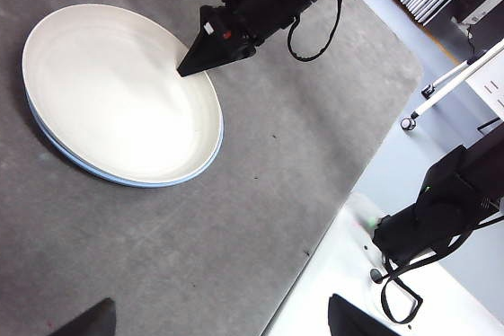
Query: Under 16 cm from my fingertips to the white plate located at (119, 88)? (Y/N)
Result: N
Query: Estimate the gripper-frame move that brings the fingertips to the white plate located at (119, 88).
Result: 112 mm to the left, 40 mm up and 349 mm forward.
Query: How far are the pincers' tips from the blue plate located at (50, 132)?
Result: Roughly 293 mm.
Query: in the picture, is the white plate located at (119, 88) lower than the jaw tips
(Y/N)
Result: N.
